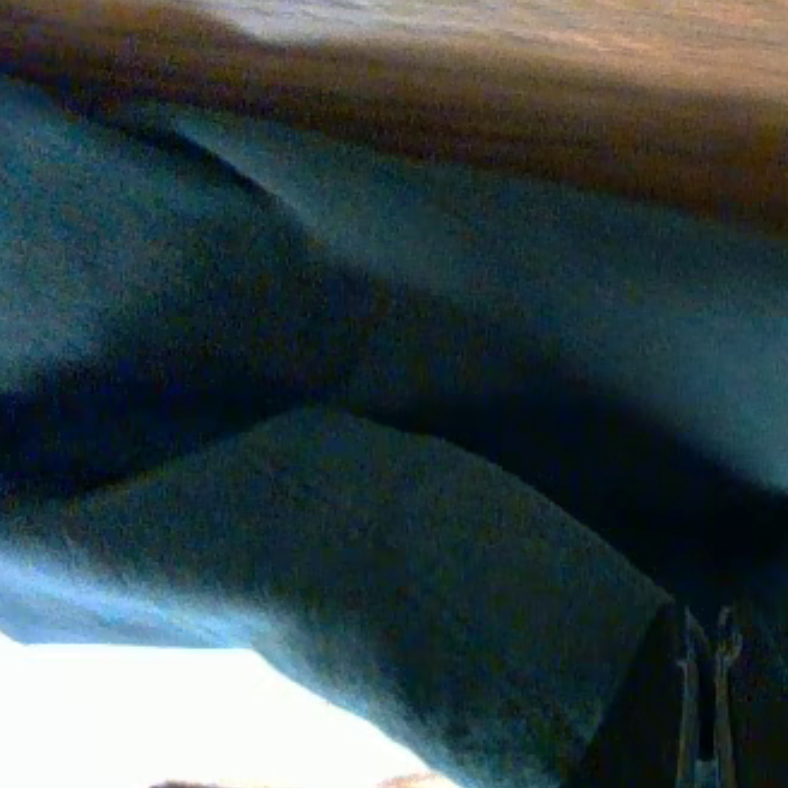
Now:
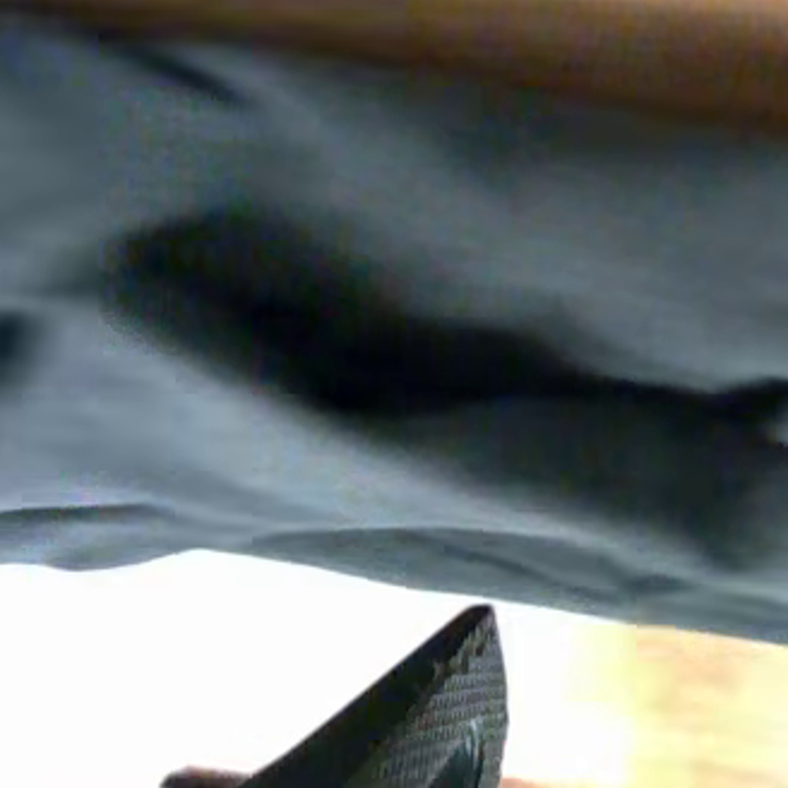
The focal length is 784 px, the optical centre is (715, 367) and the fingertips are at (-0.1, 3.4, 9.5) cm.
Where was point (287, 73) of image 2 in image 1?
[279, 151]
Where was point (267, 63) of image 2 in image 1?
[258, 139]
